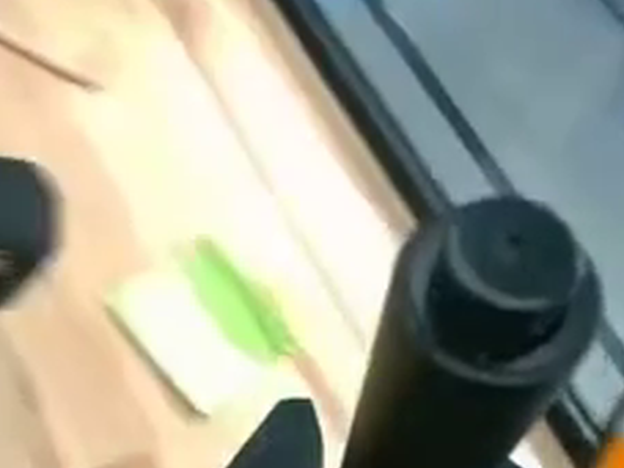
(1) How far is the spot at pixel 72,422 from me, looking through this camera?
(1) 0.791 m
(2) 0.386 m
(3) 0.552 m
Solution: 2
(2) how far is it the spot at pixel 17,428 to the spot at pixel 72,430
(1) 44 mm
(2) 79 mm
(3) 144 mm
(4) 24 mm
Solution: 4
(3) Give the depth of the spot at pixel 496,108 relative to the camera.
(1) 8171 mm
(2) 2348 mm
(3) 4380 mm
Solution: 2
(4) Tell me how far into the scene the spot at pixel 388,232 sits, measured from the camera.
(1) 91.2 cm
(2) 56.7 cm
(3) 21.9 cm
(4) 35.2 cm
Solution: 2
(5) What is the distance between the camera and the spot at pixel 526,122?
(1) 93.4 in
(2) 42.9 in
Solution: 1
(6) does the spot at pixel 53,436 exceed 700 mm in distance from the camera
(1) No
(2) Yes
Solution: 1
